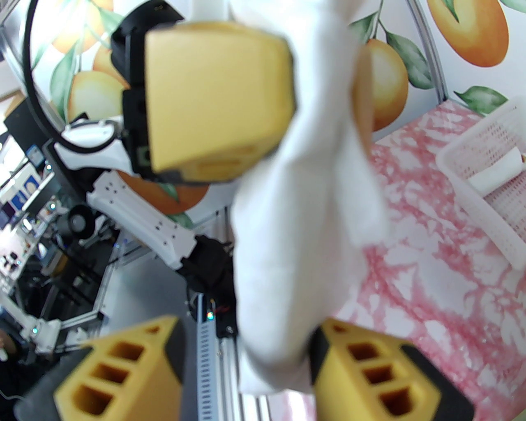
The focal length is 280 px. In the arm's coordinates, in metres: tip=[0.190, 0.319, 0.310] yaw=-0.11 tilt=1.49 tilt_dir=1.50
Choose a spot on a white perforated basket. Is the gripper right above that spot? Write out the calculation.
White perforated basket: pixel (457, 157)
Where the gripper would land: (365, 414)
Error right in the image ≈ 0.288 m
Error up in the image ≈ 0.279 m
Image right, in the arm's axes = (cos(yaw), sin(yaw)) = (cos(-0.11), sin(-0.11)) = (0.994, -0.110)
Image up, in the arm's axes = (-sin(yaw), cos(yaw)) = (0.110, 0.994)
Move = error right × image right + error up × image up = 0.288 × (0.994, -0.110) + 0.279 × (0.110, 0.994) = (0.317, 0.246) m
Goal = tip + move = (0.190, 0.319) + (0.317, 0.246) = (0.507, 0.565) m
Distance to move = √(0.317² + 0.246²) = 0.401 m
Lined up (within 0.02 m)? 0.401 ≥ 0.02, so no
